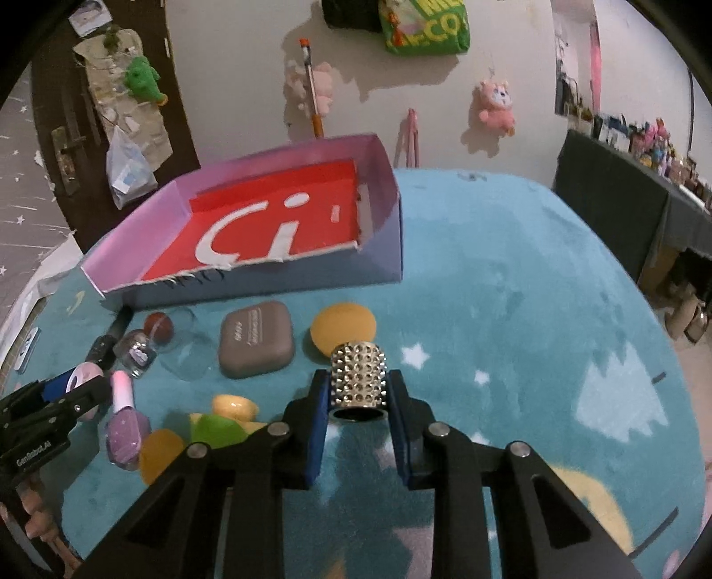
Input: Is it the soft-looking orange puff seen at (342, 327) or point (372, 165) that's closer to the camera? Tell me briefly.
Output: The soft-looking orange puff seen at (342, 327).
Input: As seen in the photo, which lies farther from the camera: the studded metal cylinder seen at (358, 364) or the matte grey-brown case seen at (256, 340)? Answer in a sentence.
Output: The matte grey-brown case is the more distant one.
Input: What's the distance to point (310, 455) from the camera position? Answer in cm. Tell me briefly.
Output: Approximately 6.8 centimetres.
Input: What's the camera's distance to point (390, 399)? Answer in cm. Answer in a sentence.
Output: Its depth is about 9.9 centimetres.
